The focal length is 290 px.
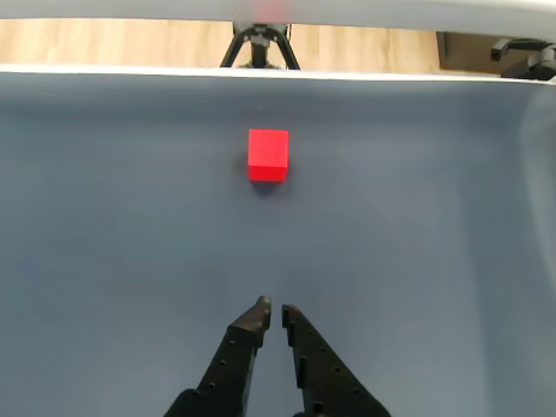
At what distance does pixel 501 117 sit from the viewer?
0.283 meters

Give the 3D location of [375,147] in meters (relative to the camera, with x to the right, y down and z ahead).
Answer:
(0.083, -0.051, 0.265)

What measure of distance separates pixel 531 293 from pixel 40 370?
1.264 ft

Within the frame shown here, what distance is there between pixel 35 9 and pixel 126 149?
10.3cm

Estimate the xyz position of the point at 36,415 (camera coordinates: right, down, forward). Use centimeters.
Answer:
(-17.3, 14.8, 18.8)

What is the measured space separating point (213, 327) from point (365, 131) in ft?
0.676

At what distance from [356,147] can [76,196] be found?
9.23 inches

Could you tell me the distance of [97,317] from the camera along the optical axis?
0.209 m

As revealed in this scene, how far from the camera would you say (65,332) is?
0.670ft

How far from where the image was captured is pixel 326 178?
0.833 feet

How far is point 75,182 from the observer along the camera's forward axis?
0.234m

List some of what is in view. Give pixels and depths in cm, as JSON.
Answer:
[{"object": "cube", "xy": [267, 154], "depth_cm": 22.7}]

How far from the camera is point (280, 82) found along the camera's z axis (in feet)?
0.884

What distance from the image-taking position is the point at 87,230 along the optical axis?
225 millimetres

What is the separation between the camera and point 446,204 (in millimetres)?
257
